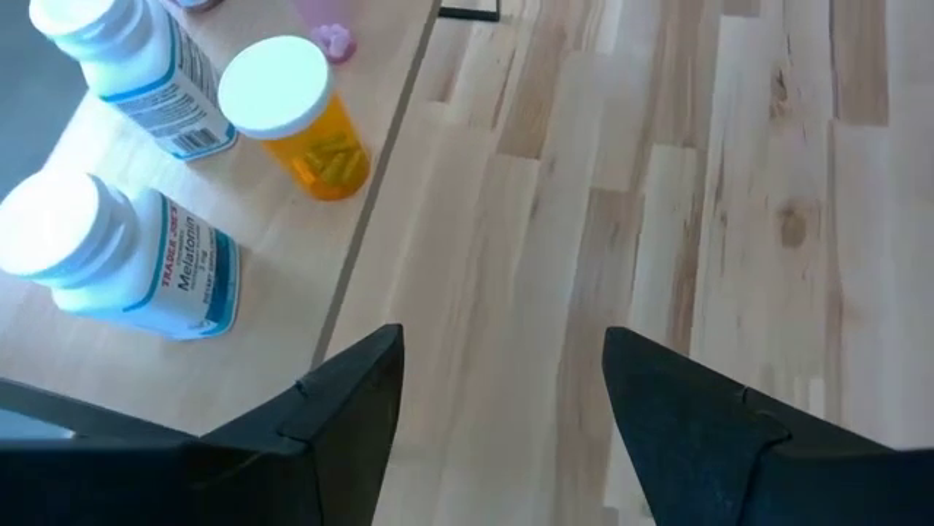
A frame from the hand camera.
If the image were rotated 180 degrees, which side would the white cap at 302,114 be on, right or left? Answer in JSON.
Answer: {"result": "right"}
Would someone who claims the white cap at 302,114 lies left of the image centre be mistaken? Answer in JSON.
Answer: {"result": "no"}
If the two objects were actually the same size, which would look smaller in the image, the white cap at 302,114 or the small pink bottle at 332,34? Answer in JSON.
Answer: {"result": "the small pink bottle"}
